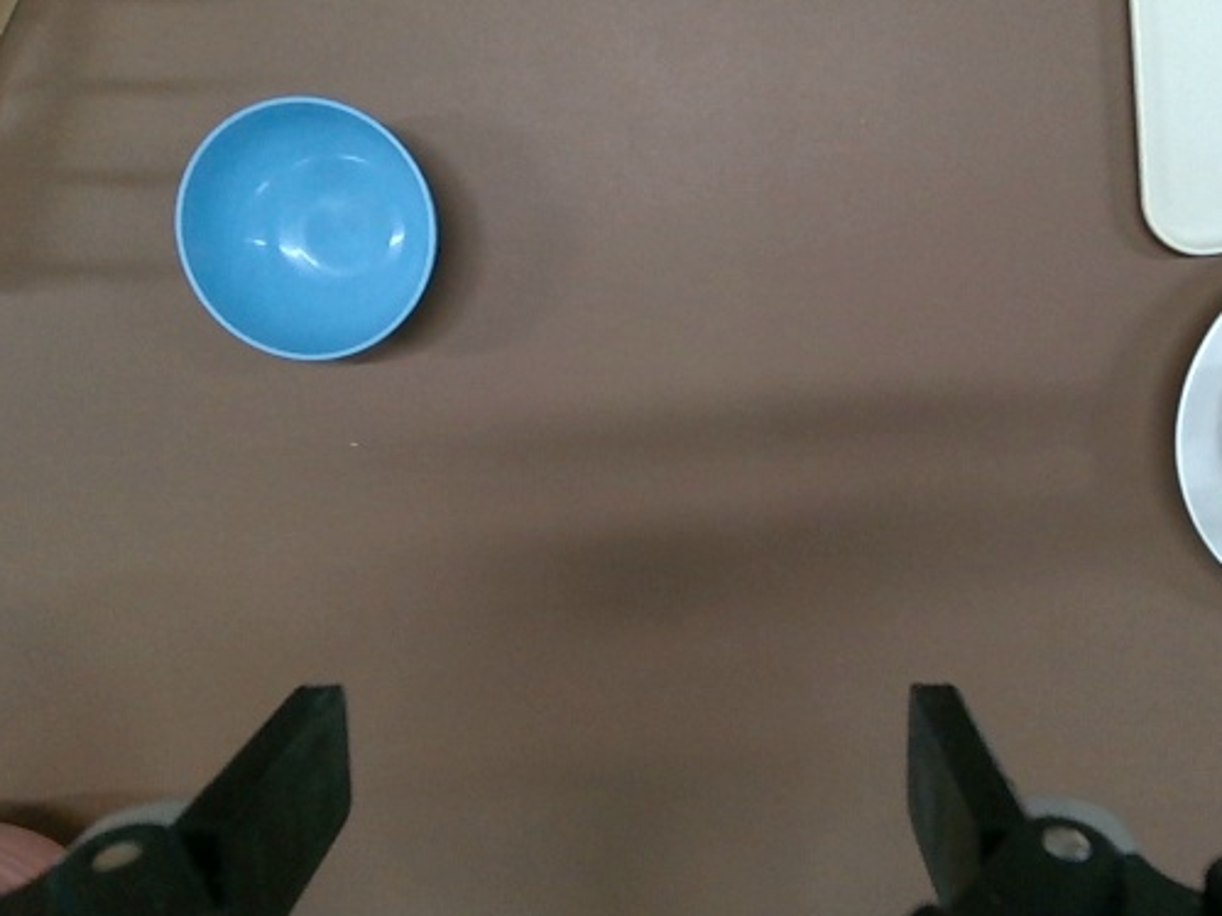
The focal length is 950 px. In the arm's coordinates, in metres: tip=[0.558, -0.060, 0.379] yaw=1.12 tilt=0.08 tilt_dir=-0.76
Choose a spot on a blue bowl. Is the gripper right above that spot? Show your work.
Blue bowl: pixel (304, 206)
Spot straight below the gripper: (688, 348)
Error right in the image ≈ -0.209 m
Error up in the image ≈ 0.085 m
Image right, in the arm's axes = (cos(yaw), sin(yaw)) = (cos(1.12), sin(1.12)) = (0.436, 0.900)
Image up, in the arm's axes = (-sin(yaw), cos(yaw)) = (-0.900, 0.436)
Move = error right × image right + error up × image up = -0.209 × (0.436, 0.900) + 0.085 × (-0.900, 0.436) = (-0.168, -0.151) m
Goal = tip + move = (0.558, -0.060) + (-0.168, -0.151) = (0.390, -0.211) m
Distance to move = √((-0.168)² + (-0.151)²) = 0.226 m
Lined up (within 0.02 m)? 0.226 ≥ 0.02, so no
